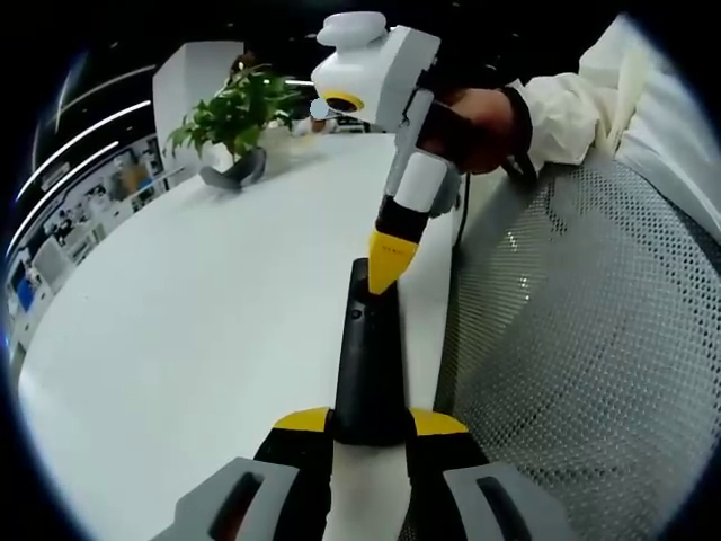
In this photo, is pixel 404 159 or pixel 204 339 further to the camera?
pixel 204 339

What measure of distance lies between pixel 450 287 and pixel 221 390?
20.6cm

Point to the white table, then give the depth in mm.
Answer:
[192,326], 167 mm

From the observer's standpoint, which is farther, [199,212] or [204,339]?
[199,212]

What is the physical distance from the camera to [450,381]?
5.53 inches

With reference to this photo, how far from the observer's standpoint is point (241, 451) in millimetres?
99

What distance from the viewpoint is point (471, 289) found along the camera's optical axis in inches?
7.27

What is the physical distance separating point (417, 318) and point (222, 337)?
154 mm

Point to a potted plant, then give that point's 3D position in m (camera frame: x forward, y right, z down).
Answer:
(239, 123), at (0.394, -0.318, -0.398)

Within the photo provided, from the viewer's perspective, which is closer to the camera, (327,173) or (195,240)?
(195,240)

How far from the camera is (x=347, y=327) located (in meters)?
0.152

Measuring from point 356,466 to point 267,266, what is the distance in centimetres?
19.8

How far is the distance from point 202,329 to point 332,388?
0.422ft

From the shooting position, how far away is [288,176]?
49.0 centimetres

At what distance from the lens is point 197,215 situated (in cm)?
36.4

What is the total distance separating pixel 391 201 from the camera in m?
0.121

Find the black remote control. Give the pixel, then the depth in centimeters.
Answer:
[367,365], 12.8 centimeters

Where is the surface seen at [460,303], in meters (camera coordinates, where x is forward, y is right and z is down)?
(0.191, 0.073, 0.011)

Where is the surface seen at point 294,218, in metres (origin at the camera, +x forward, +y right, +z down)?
(0.308, -0.110, -0.101)

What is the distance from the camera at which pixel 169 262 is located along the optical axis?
247mm
